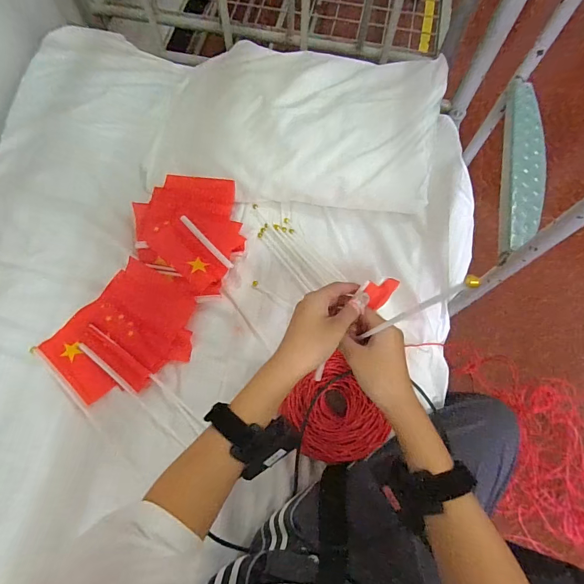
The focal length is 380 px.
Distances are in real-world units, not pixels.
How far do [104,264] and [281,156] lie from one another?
0.350 m

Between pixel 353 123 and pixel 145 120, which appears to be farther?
pixel 145 120

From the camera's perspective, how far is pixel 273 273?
625 millimetres

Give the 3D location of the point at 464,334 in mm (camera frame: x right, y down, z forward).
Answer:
(527, 131, 1146)

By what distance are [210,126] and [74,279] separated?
1.207 ft

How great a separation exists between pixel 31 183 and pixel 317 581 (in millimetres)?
730

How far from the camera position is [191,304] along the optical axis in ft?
1.935

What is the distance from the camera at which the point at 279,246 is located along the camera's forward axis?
2.108ft

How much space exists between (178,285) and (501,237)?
0.453 meters

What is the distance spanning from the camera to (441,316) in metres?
0.592

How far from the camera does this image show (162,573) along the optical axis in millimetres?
274

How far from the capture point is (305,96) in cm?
67.2

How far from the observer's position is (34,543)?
513 millimetres

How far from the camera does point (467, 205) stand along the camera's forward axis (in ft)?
2.097

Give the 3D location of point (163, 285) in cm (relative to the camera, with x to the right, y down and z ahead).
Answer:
(-20.3, -1.0, 59.2)

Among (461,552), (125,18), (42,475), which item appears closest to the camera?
(461,552)

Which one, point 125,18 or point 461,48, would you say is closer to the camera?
point 461,48

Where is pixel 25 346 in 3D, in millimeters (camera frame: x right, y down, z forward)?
(-423, 87, 597)

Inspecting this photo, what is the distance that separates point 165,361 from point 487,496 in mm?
487

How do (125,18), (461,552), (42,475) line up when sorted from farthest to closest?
(125,18)
(42,475)
(461,552)

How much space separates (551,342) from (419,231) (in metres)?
0.711

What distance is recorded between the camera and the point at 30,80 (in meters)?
0.769

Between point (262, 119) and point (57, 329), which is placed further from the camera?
point (262, 119)
